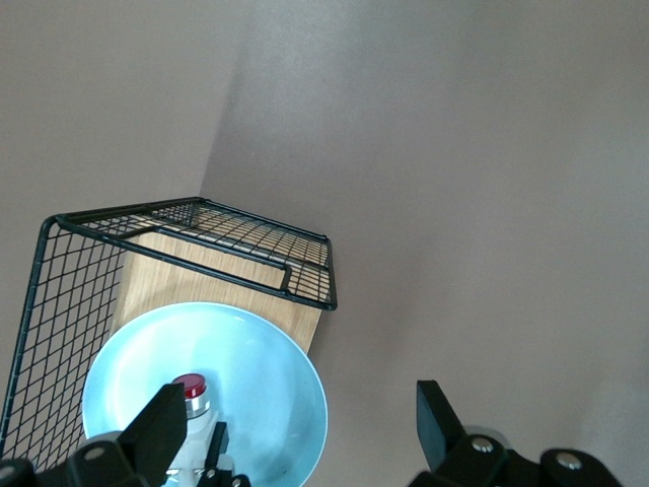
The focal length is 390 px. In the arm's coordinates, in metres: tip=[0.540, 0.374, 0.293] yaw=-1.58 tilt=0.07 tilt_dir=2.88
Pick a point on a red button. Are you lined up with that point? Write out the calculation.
Red button: at (195, 385)
Going straight down, the gripper lands at: (319, 250)
Error right in the image ≈ -0.089 m
Error up in the image ≈ -0.066 m
Image right, in the arm's axes = (cos(yaw), sin(yaw)) = (cos(-1.58), sin(-1.58)) = (-0.009, -1.000)
Image up, in the arm's axes = (-sin(yaw), cos(yaw)) = (1.000, -0.009)
Move = error right × image right + error up × image up = -0.089 × (-0.009, -1.000) + (-0.066) × (1.000, -0.009) = (-0.065, 0.090) m
New position = tip + move = (0.540, 0.374) + (-0.065, 0.090) = (0.475, 0.464) m
Length of the move = √((-0.065)² + 0.090²) = 0.111 m
Lined up (within 0.02 m)? 0.111 ≥ 0.02, so no
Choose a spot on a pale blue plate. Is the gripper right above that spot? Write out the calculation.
Pale blue plate: at (265, 385)
Going straight down, the gripper lands at: (319, 250)
Error right in the image ≈ -0.040 m
Error up in the image ≈ -0.074 m
Image right, in the arm's axes = (cos(yaw), sin(yaw)) = (cos(-1.58), sin(-1.58)) = (-0.009, -1.000)
Image up, in the arm's axes = (-sin(yaw), cos(yaw)) = (1.000, -0.009)
Move = error right × image right + error up × image up = -0.040 × (-0.009, -1.000) + (-0.074) × (1.000, -0.009) = (-0.074, 0.041) m
New position = tip + move = (0.540, 0.374) + (-0.074, 0.041) = (0.466, 0.415) m
Length of the move = √((-0.074)² + 0.041²) = 0.085 m
Lined up (within 0.02 m)? 0.085 ≥ 0.02, so no
